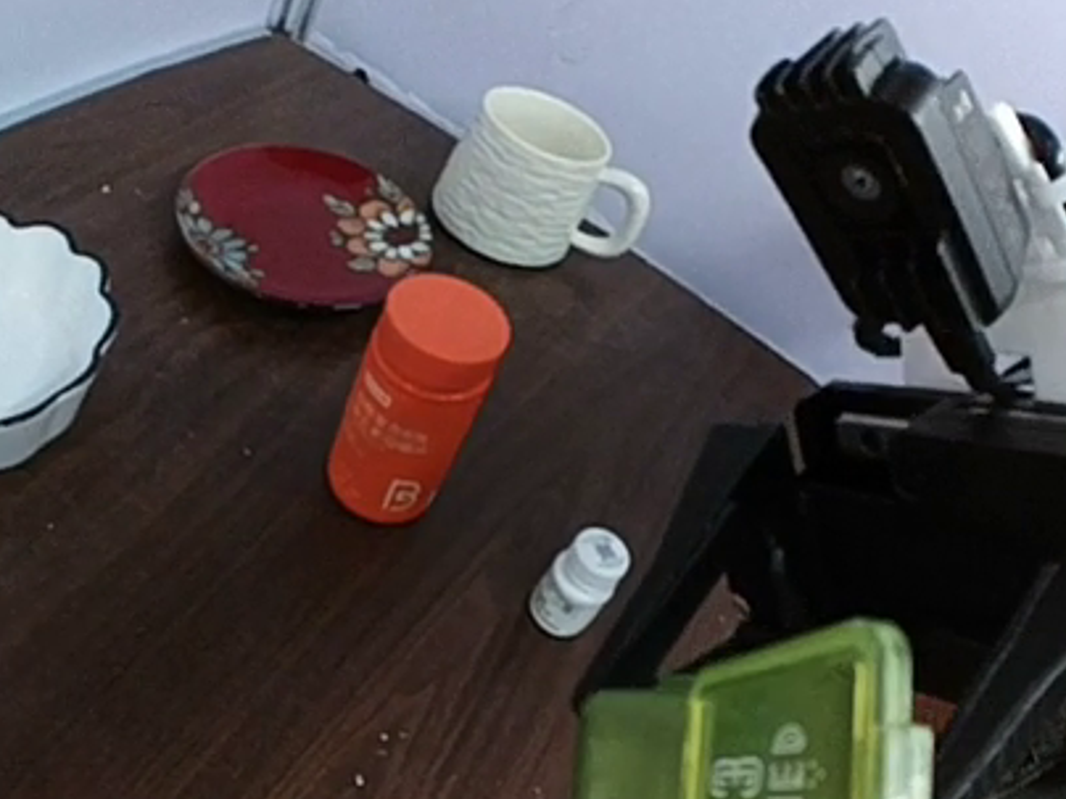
(1) If an opening were sized for the white cup but the small white bottle located at 584,573 needed to pass through, would it be too narrow or too wide?
Solution: too wide
(2) Which should you avoid if you want the smaller object, the white cup or the small white bottle located at 584,573?
Solution: the white cup
